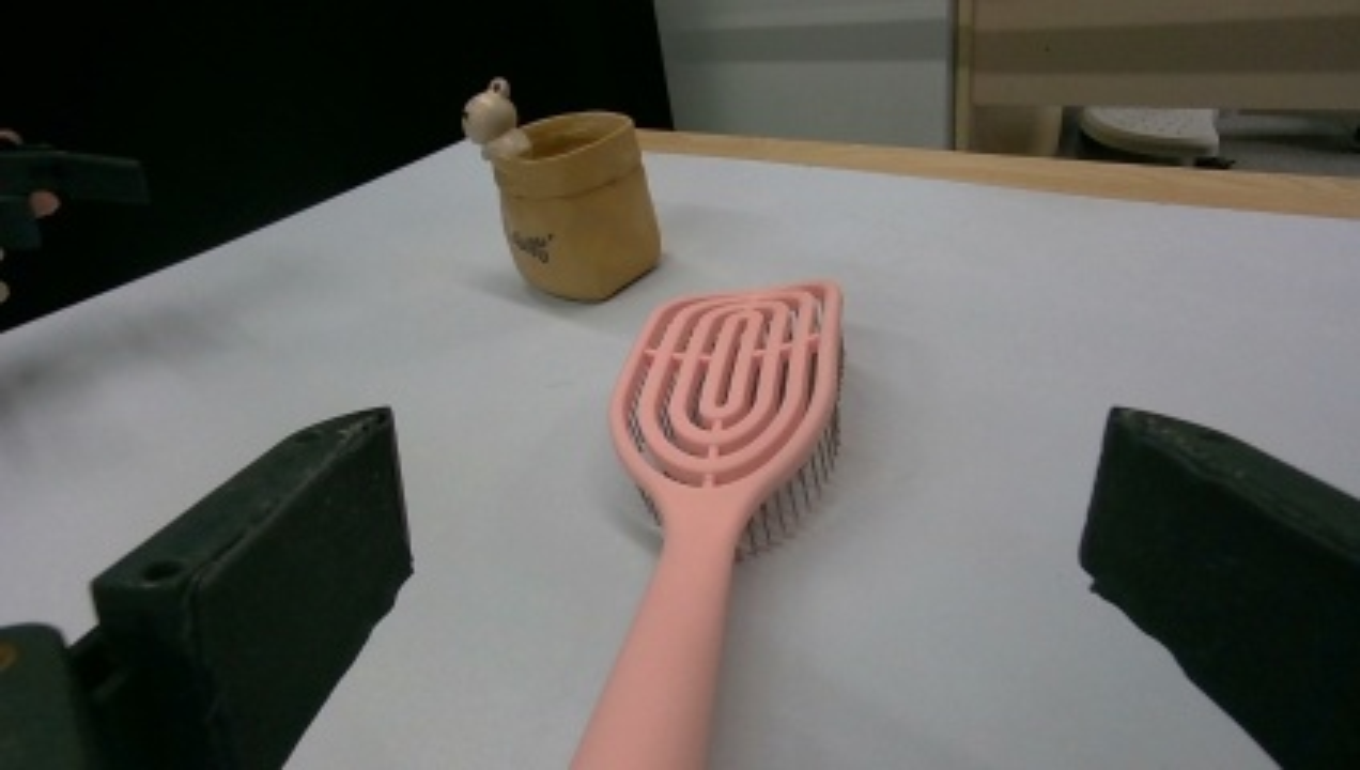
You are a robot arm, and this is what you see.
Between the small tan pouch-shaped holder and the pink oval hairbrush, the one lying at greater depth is the small tan pouch-shaped holder.
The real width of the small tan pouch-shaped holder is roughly 74 mm.
